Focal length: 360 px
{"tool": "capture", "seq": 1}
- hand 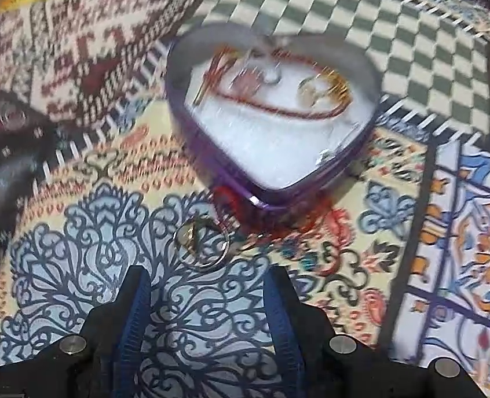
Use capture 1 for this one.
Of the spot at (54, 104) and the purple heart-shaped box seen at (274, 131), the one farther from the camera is the spot at (54, 104).
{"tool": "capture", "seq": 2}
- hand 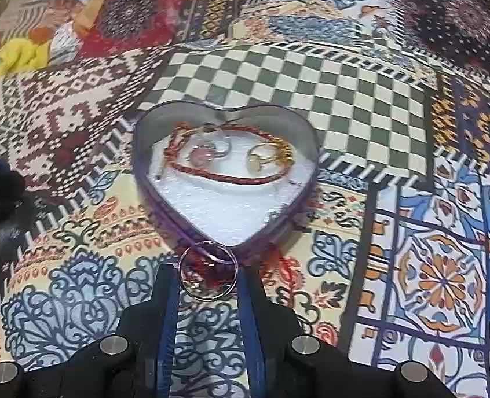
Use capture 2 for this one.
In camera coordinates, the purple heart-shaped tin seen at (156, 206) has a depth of 16.1 cm.
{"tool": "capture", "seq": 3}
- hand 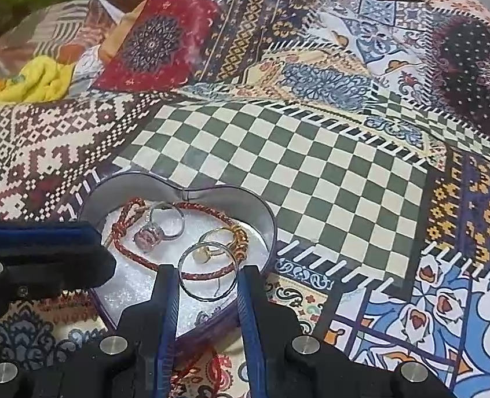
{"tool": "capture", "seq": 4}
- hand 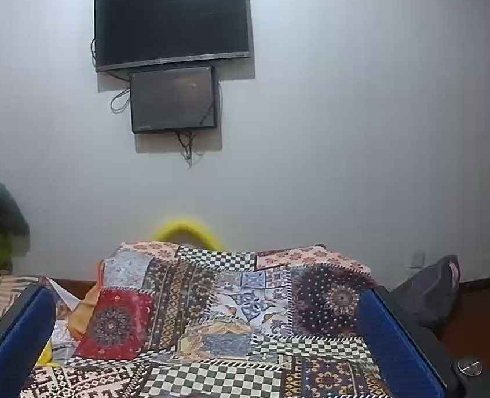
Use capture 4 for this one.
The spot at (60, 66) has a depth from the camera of 155.4 cm.
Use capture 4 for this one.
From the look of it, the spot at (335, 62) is 155.0 cm from the camera.
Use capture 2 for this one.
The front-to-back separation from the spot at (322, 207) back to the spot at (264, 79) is 5.6 cm.
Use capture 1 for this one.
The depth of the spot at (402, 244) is 14.6 cm.
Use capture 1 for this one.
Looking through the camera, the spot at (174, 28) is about 21.3 cm away.
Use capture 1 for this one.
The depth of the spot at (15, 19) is 23.6 cm.
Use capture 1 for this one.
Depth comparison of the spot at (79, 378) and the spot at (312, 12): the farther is the spot at (312, 12).
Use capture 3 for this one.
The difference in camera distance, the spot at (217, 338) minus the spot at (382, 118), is -11.2 cm.
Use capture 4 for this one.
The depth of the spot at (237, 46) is 148.6 cm.
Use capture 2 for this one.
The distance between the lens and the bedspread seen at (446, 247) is 18.3 cm.
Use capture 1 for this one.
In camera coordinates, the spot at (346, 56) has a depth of 16.3 cm.
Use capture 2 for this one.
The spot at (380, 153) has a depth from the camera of 22.3 cm.
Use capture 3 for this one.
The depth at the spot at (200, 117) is 25.7 cm.
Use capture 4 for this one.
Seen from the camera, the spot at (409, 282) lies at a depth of 162.3 cm.
